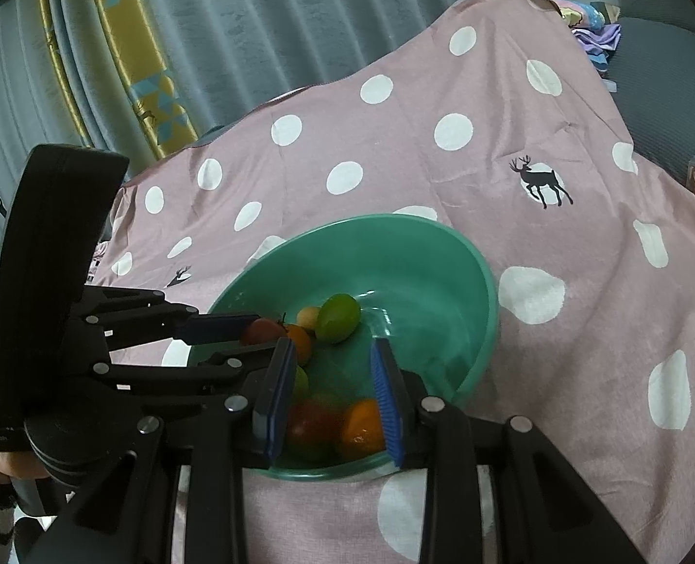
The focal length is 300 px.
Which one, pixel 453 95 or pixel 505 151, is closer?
pixel 505 151

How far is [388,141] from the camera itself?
46.6 cm

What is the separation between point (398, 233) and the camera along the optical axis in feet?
0.759

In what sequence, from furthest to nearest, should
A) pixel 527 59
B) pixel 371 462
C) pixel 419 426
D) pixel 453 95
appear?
pixel 453 95
pixel 527 59
pixel 371 462
pixel 419 426

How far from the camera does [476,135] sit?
38.3 cm

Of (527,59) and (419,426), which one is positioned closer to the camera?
(419,426)

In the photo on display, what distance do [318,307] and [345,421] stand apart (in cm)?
13.0

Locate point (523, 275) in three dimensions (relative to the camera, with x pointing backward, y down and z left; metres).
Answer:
(-0.243, -0.005, -0.164)

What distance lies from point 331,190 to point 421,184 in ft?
0.520

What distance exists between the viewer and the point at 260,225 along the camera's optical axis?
50.0cm

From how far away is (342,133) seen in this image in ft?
1.651

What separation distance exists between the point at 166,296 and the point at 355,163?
0.378 m

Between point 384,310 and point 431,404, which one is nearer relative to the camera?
point 431,404

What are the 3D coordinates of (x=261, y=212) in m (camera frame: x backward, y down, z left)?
(-0.522, -0.127, 0.157)

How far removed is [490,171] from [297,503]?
0.431 m

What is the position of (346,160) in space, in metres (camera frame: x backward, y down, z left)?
(-0.497, -0.213, 0.001)

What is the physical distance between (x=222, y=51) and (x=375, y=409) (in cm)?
111.2

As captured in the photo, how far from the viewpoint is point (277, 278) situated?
26.2cm

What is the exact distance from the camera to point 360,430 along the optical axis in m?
0.147

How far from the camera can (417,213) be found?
37.0 cm

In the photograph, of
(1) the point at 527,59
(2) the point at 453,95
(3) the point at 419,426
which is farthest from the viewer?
(2) the point at 453,95

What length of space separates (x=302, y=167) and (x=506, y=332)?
457 mm

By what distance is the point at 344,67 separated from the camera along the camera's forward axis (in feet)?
2.619
